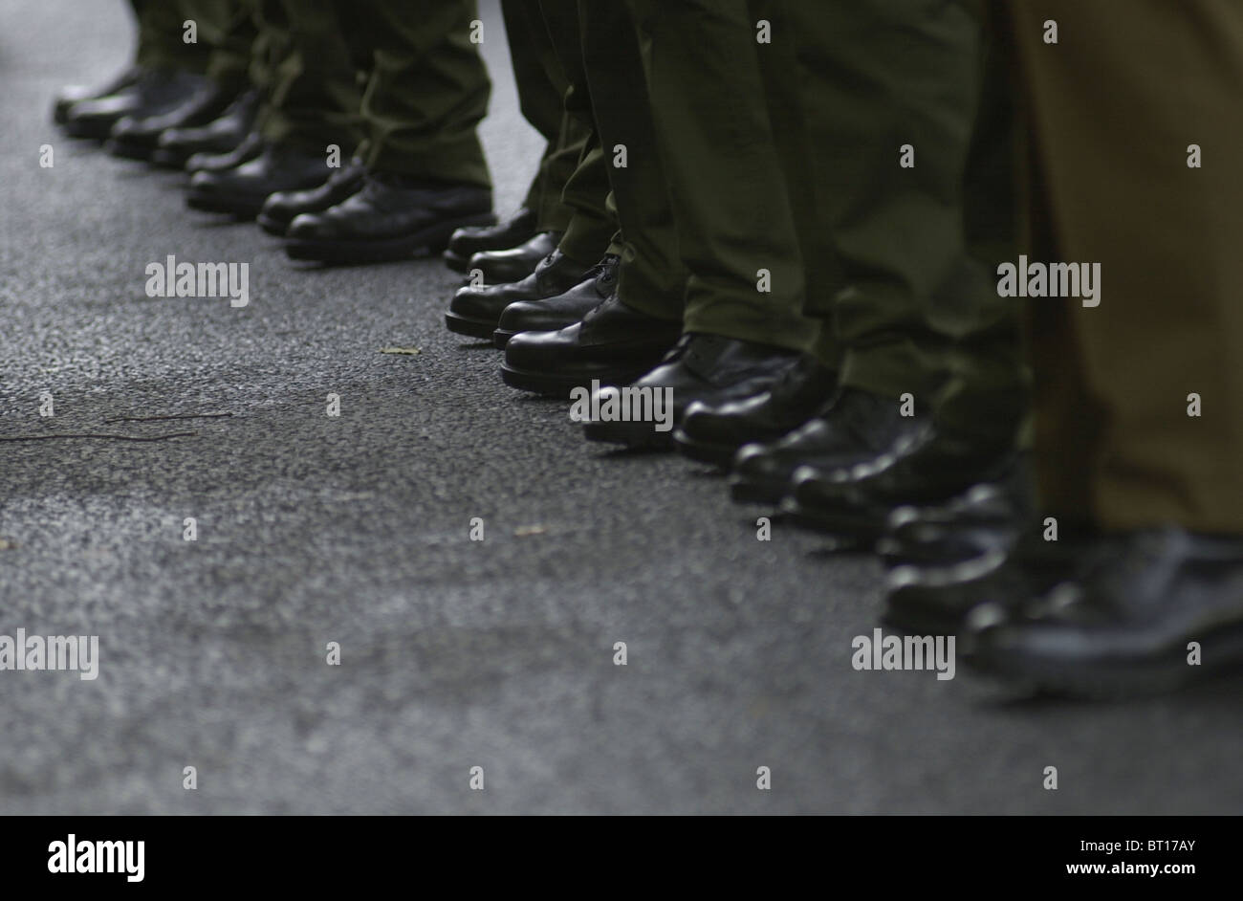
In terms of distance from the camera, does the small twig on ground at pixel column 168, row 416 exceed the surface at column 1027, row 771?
Yes.
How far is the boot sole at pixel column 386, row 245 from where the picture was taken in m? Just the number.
3.97
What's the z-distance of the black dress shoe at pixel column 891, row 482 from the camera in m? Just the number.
2.42
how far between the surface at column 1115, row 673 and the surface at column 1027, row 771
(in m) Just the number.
0.13
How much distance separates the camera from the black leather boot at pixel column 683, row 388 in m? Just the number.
2.76
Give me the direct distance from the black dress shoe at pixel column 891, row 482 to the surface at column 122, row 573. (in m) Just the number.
0.76
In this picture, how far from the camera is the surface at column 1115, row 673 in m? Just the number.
2.11
